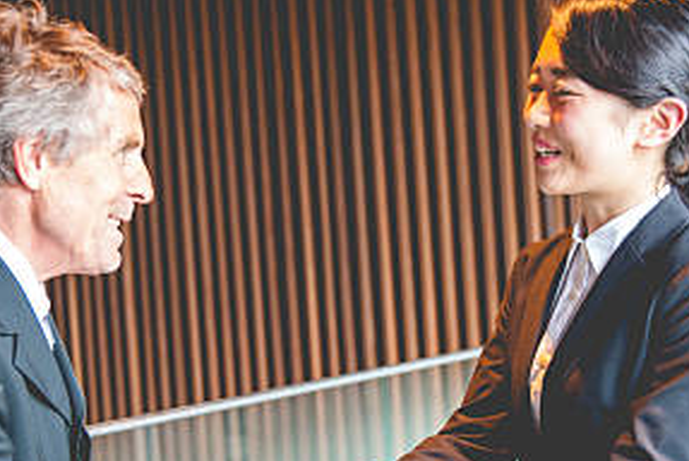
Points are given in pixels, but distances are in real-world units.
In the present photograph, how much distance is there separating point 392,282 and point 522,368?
4311mm

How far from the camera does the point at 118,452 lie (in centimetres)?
219

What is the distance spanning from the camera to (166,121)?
676cm

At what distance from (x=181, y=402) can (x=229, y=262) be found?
89cm

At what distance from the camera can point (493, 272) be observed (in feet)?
18.4

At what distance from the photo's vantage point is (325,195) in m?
6.15

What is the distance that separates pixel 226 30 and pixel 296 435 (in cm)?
431

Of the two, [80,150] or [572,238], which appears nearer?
[80,150]

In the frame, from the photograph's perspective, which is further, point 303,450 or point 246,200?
point 246,200

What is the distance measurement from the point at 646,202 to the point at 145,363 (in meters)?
5.69

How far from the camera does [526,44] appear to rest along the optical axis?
5.45 m

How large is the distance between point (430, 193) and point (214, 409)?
357cm

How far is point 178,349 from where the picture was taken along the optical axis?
678 centimetres

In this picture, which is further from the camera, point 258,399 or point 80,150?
point 258,399

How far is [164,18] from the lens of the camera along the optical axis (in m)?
6.79

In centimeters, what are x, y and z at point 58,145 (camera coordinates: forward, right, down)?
(140, -34, -10)

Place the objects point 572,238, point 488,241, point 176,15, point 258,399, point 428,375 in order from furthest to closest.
point 176,15
point 488,241
point 428,375
point 258,399
point 572,238

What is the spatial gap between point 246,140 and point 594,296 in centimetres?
497

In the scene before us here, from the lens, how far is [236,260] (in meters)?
6.49

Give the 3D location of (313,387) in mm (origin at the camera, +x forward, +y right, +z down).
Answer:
(2618, -70, 352)

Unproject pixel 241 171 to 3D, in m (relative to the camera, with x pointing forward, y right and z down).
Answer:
(6.48, -0.57, -0.32)

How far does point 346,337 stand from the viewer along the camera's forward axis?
614 cm

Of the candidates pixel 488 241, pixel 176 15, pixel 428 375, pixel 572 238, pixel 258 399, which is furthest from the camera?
pixel 176 15
